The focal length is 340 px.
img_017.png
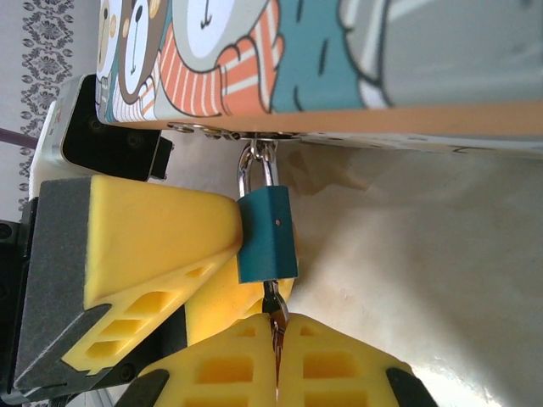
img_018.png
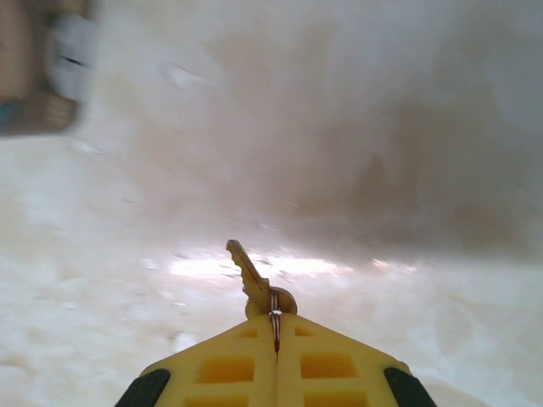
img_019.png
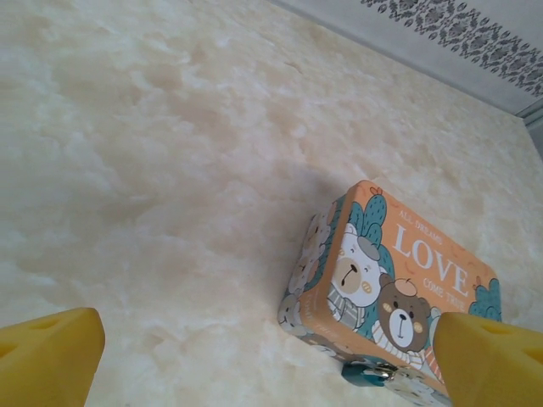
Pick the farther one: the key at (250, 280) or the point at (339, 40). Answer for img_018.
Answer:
The key at (250, 280)
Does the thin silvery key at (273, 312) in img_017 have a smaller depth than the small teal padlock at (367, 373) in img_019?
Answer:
Yes
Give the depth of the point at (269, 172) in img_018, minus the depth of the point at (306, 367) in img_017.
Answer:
0.051 m
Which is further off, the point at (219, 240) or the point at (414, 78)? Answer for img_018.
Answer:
The point at (219, 240)
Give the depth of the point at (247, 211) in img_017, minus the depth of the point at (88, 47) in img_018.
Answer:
-0.031 m
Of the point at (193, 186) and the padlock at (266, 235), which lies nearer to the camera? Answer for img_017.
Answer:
The padlock at (266, 235)
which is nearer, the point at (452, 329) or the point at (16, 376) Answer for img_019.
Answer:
The point at (16, 376)
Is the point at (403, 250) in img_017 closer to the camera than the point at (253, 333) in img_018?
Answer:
No
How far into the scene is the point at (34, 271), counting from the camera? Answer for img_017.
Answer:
Approximately 0.090 m
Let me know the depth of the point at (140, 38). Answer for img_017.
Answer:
Approximately 0.086 m
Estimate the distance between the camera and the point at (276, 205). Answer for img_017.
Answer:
Approximately 0.088 m
